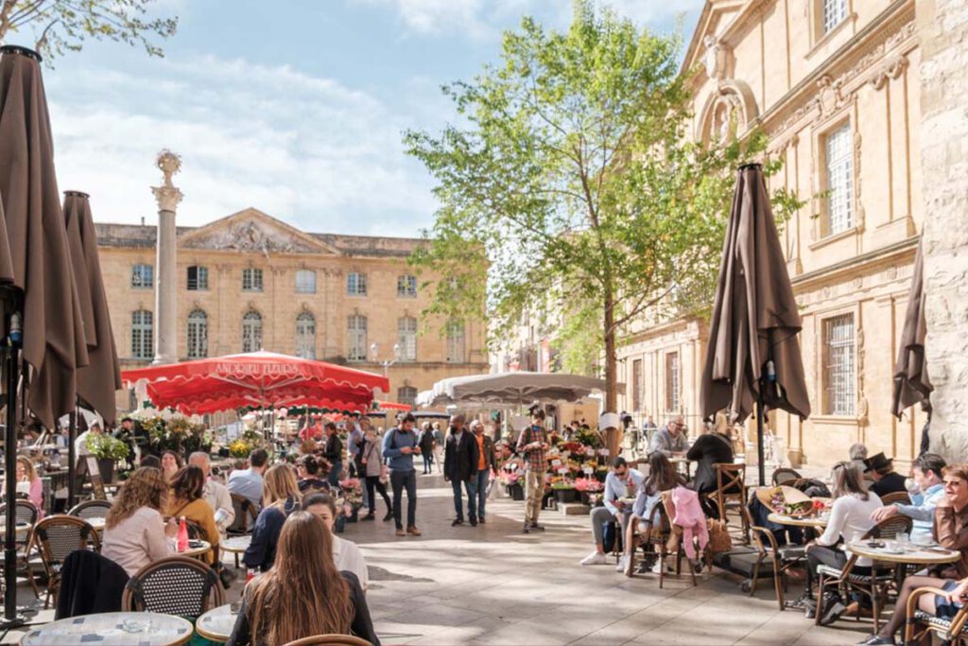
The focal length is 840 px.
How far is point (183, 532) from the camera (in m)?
6.363
